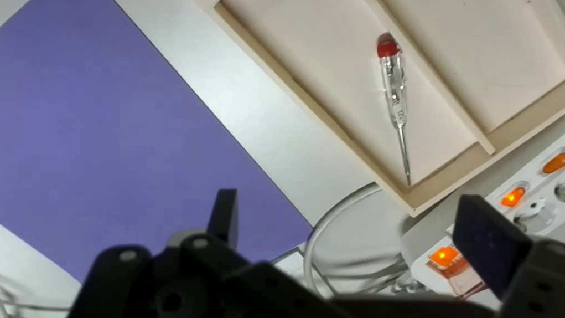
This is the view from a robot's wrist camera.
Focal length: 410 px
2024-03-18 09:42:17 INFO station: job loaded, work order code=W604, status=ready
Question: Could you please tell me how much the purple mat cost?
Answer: I can't tell from the photo how much the purple mat cost.

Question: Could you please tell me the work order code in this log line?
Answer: W604

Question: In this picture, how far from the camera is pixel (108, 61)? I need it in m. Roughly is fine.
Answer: 0.33 m

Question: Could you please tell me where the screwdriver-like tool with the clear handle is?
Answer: It is lying inside the pale wooden tray.

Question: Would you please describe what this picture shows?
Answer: The picture shows a light-coloured surface with a purple mat, a divided wooden tray holding a clear-handled tool with a red end, a white power strip with glowing orange switches, and dark gripper parts at the bottom edge.

